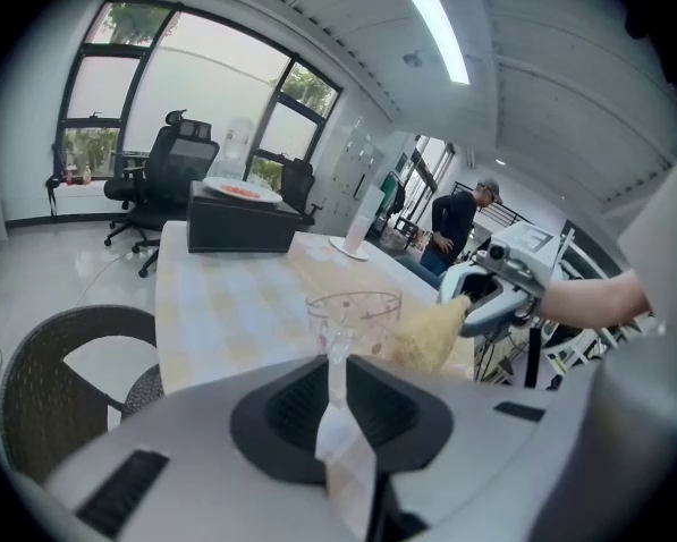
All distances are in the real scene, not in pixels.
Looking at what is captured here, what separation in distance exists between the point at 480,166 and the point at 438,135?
2.880 metres

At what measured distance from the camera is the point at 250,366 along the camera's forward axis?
0.478 ft

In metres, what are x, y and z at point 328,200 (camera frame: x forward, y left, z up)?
(2.406, 0.149, 1.046)

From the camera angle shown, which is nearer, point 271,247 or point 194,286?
point 194,286

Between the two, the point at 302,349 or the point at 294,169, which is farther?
the point at 294,169

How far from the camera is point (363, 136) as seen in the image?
2.101 meters

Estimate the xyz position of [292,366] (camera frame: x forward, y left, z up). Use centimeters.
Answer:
(8.9, 2.7, -5.5)

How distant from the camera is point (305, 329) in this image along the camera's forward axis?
0.221m

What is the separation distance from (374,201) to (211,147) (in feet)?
8.575

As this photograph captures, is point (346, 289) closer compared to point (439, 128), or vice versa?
point (346, 289)

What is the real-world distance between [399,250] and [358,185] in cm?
176.6

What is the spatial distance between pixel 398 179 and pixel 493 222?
2988mm

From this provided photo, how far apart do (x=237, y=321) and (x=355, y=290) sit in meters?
0.247

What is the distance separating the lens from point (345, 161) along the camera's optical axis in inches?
86.34

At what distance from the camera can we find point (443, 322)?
4.41 inches

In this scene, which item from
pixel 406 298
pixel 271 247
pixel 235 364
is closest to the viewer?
pixel 235 364

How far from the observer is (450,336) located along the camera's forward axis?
0.111 m

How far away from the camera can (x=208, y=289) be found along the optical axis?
19.6 cm

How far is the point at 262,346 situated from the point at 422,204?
17.948 ft

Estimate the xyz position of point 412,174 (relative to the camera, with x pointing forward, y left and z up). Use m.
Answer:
(3.702, -1.819, 2.395)

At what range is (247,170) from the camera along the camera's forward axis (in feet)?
6.736

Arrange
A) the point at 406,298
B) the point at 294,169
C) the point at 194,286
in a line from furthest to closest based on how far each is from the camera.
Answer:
the point at 294,169, the point at 406,298, the point at 194,286

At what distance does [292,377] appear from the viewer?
2.96 inches
